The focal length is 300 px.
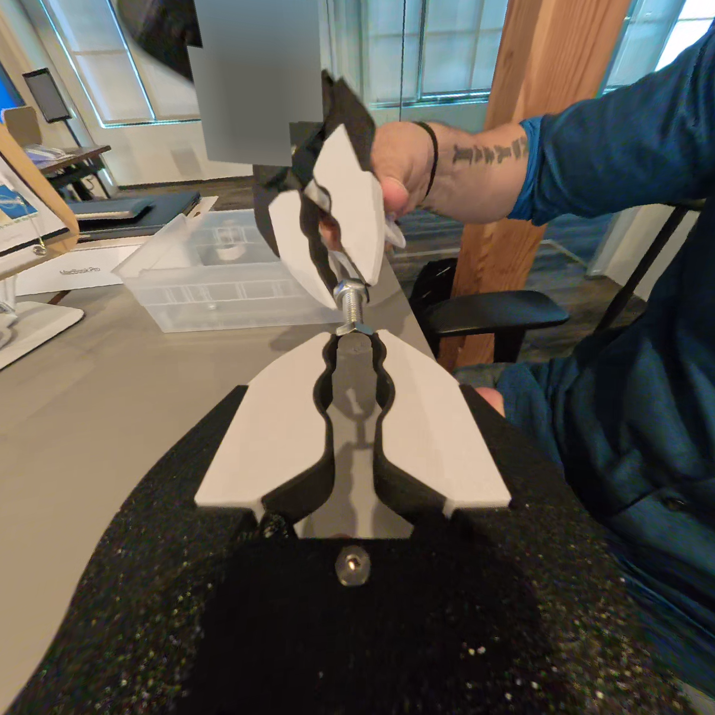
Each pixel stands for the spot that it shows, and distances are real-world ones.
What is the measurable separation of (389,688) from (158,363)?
1.422 feet

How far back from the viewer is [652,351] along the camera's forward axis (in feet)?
1.02

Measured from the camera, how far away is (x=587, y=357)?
17.60 inches

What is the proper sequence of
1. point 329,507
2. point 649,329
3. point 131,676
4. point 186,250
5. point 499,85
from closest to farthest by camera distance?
1. point 131,676
2. point 329,507
3. point 649,329
4. point 186,250
5. point 499,85

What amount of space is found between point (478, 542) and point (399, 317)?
0.39m

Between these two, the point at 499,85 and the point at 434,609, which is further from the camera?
the point at 499,85

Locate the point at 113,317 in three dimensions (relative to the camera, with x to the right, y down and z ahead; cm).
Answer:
(-38.1, -6.2, 46.8)

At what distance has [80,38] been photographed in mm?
3490

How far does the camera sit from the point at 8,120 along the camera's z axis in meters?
1.84

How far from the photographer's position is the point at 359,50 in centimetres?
354.8

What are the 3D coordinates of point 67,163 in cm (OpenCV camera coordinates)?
(-194.9, -130.5, 202.0)

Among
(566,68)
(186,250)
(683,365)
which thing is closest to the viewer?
(683,365)

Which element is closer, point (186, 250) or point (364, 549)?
point (364, 549)

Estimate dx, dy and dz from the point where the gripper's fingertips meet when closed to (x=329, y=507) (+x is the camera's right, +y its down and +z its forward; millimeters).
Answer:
(-22, 131, 100)

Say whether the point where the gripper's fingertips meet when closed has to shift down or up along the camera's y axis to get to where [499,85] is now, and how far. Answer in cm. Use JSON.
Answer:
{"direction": "up", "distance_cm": 64.1}

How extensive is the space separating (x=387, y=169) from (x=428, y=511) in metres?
0.22

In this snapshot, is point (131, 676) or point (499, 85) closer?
point (131, 676)

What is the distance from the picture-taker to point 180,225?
49.6 centimetres

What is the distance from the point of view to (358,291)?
0.15 meters

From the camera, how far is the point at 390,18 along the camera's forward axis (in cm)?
341.4

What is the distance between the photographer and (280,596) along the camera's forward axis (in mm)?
45

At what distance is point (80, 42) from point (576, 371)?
598.2cm

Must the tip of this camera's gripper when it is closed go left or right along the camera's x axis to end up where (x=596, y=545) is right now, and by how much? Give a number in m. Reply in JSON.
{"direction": "right", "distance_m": 0.045}

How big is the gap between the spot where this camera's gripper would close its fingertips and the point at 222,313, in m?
0.32

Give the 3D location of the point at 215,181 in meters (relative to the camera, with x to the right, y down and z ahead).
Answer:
(-2.097, -2.591, 4.417)

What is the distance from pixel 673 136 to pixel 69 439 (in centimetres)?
65.6
